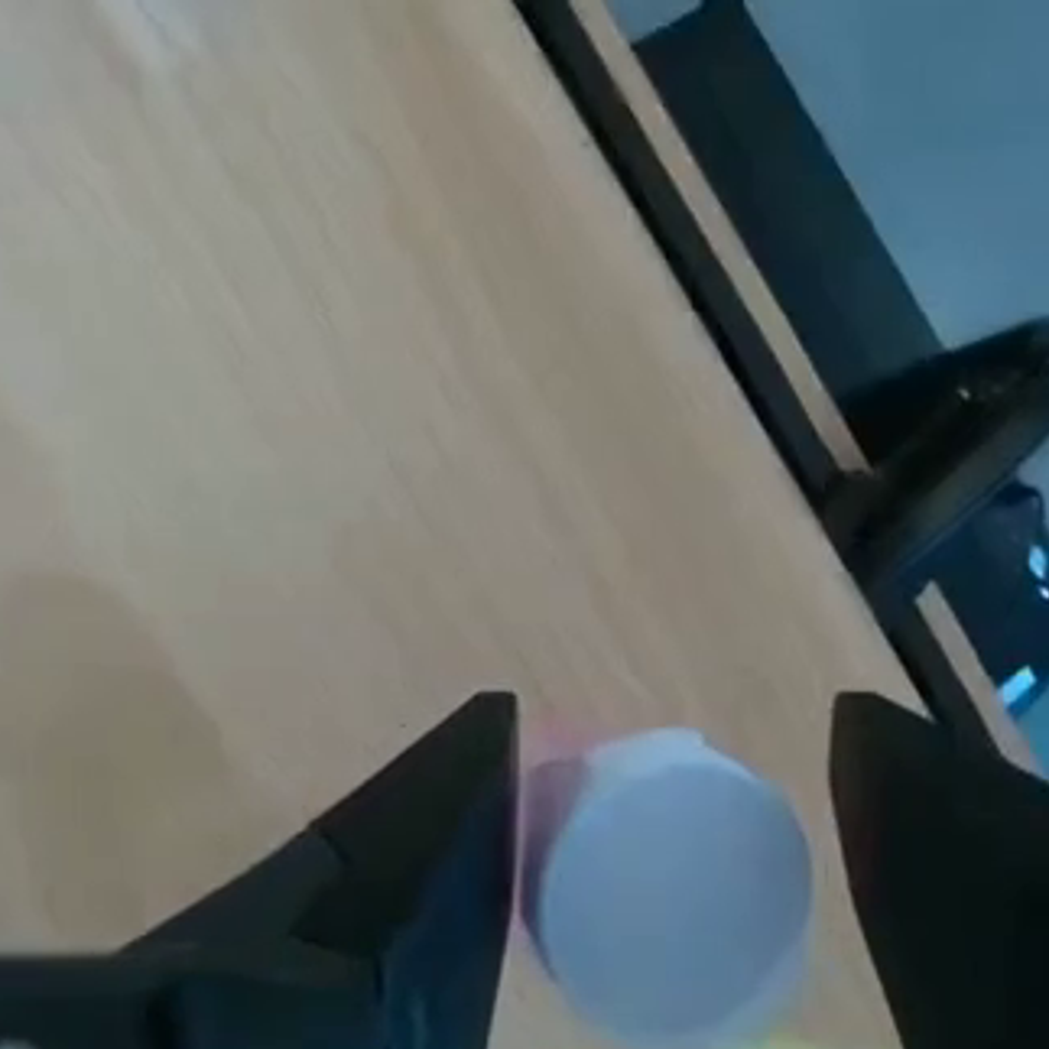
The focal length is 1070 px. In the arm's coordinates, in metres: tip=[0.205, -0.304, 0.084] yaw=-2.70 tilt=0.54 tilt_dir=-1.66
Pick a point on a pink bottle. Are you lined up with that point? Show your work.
Pink bottle: pixel (660, 888)
Where the gripper would land: (660, 761)
Error right in the picture ≈ -0.006 m
Error up in the picture ≈ -0.010 m
Picture right, in the arm's axes = (cos(yaw), sin(yaw)) = (cos(-2.70), sin(-2.70)) = (-0.904, -0.427)
Picture up, in the arm's axes = (-sin(yaw), cos(yaw)) = (0.427, -0.904)
Move = error right × picture right + error up × picture up = -0.006 × (-0.904, -0.427) + (-0.010) × (0.427, -0.904) = (0.001, 0.012) m
New position = tip + move = (0.205, -0.304) + (0.001, 0.012) = (0.206, -0.292) m
Distance to move = √(0.001² + 0.012²) = 0.012 m
Lined up (within 0.02 m)? 0.012 < 0.02, so yes
